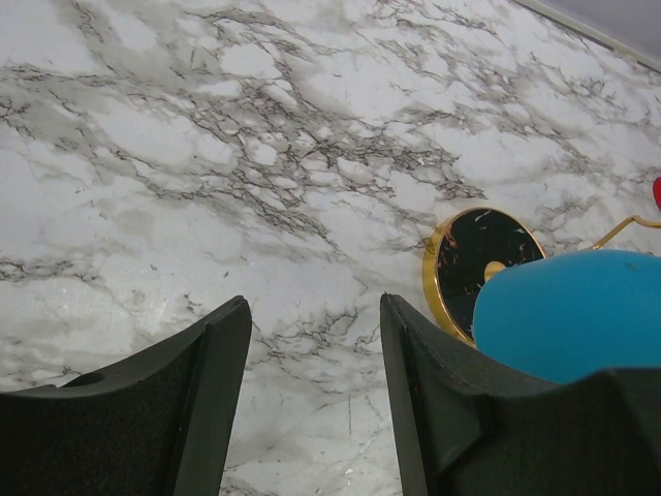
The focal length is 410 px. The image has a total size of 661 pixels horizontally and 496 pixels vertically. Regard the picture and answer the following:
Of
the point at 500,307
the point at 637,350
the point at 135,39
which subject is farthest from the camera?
the point at 135,39

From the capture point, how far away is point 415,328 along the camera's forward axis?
4.19 inches

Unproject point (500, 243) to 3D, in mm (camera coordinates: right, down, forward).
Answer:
(174, -11, 423)

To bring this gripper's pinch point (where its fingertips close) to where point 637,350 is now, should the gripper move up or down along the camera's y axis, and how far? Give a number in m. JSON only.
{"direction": "down", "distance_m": 0.022}

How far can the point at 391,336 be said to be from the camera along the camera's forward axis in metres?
0.123

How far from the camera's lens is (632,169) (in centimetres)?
58.5

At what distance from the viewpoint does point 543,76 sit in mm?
559

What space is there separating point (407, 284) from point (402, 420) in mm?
289

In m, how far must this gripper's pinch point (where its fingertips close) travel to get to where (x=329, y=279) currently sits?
0.214

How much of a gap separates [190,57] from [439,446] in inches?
15.45

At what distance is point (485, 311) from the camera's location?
0.749 ft

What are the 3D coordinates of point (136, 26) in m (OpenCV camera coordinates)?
(-0.175, -0.201, 0.354)

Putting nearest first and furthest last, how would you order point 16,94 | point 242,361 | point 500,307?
point 242,361 → point 500,307 → point 16,94

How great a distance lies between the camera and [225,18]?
0.390 metres

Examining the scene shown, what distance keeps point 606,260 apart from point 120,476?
0.674 ft

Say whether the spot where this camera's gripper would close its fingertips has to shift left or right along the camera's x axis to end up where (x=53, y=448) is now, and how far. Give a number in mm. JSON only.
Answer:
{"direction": "left", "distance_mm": 27}

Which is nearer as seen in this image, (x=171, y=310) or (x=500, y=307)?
(x=500, y=307)

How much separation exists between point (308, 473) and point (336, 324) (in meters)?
0.119

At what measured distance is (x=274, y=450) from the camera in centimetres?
31.1

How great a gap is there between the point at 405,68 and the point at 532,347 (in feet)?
1.214

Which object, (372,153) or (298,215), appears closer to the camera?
(298,215)

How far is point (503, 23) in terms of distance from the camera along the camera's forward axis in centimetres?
55.5

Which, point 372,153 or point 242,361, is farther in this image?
point 372,153

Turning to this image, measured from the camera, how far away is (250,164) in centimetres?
36.2

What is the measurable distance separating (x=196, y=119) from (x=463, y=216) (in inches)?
10.66

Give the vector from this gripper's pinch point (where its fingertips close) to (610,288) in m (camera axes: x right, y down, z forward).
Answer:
(0.129, -0.003, 0.028)

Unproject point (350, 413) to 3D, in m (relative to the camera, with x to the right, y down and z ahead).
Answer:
(0.014, 0.135, 0.340)
